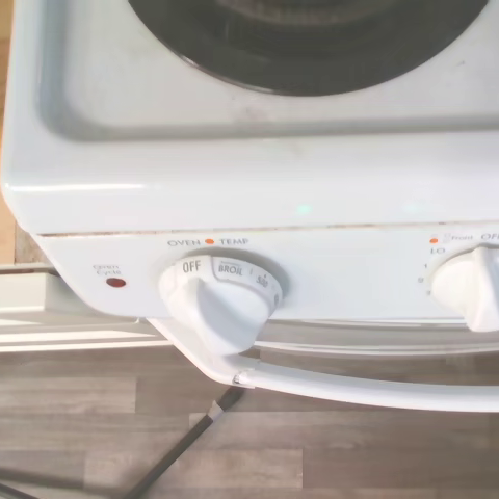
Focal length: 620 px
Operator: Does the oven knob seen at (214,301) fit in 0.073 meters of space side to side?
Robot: Yes
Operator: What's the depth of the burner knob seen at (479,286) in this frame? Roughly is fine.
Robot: 29 centimeters
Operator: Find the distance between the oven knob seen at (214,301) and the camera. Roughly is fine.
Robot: 29 centimeters
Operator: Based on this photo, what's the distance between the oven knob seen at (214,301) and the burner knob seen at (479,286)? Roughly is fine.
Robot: 12 centimeters
